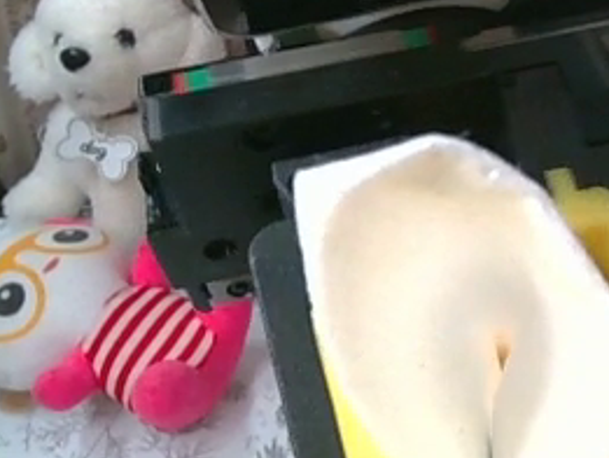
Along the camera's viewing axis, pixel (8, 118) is 32 in out.
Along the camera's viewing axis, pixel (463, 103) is 5 in out.
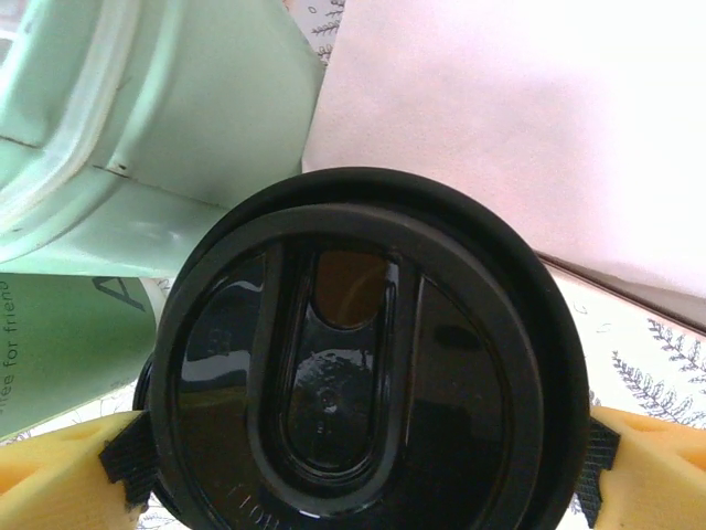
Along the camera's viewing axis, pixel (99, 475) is 3 in out.
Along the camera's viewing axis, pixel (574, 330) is 3 in out.
